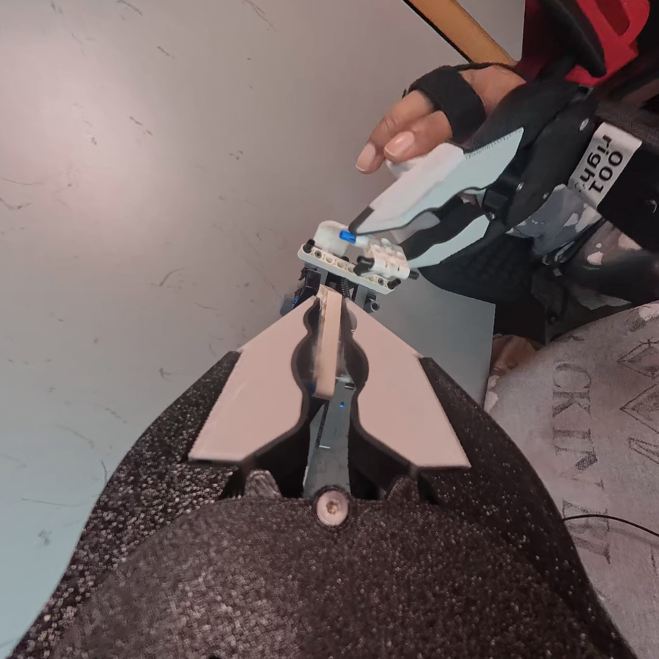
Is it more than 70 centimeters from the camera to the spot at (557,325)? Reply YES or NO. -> YES
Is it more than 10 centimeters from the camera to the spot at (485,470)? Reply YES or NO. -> NO
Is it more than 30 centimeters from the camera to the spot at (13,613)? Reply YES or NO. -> NO
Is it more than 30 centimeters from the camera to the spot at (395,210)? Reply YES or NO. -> NO
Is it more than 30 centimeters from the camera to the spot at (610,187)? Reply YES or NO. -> NO
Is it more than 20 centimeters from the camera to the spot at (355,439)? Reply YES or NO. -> NO
